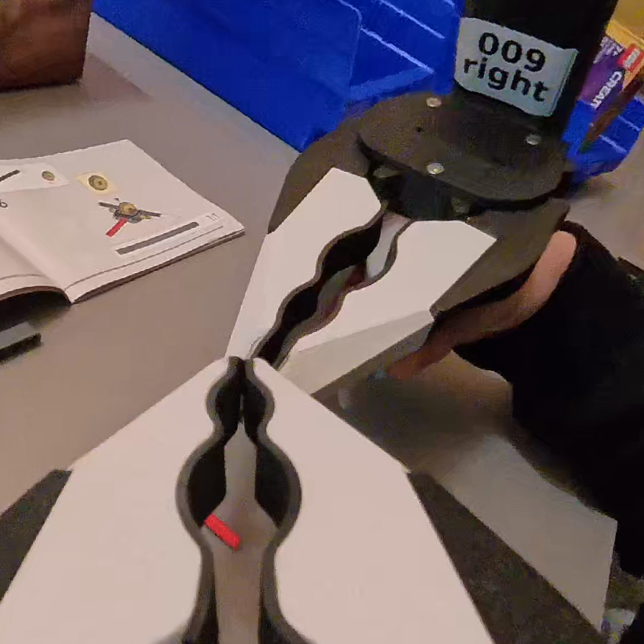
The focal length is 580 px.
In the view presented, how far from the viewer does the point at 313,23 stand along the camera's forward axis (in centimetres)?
44.3

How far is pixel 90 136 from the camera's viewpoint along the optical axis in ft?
1.24

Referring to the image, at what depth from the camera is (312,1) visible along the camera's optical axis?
43.8 cm

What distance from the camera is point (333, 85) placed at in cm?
45.6

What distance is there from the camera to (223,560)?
0.651 feet

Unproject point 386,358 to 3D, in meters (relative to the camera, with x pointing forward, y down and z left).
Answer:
(0.182, 0.013, -0.018)

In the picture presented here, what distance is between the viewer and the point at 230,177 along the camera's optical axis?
417 millimetres

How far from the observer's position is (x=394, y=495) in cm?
9.2

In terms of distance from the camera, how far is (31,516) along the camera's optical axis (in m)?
0.08

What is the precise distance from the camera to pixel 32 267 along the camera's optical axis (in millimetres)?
253
